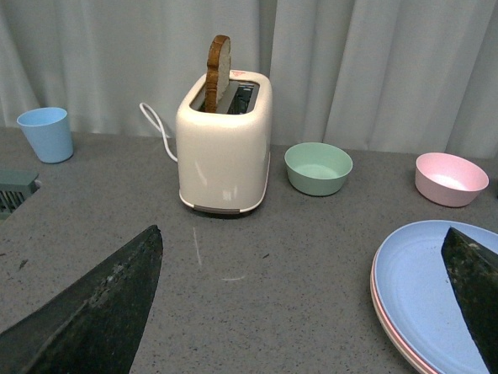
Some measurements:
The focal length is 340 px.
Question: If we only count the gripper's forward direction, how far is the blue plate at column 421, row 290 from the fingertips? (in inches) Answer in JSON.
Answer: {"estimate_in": 8}

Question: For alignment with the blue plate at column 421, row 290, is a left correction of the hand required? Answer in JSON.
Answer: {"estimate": false}

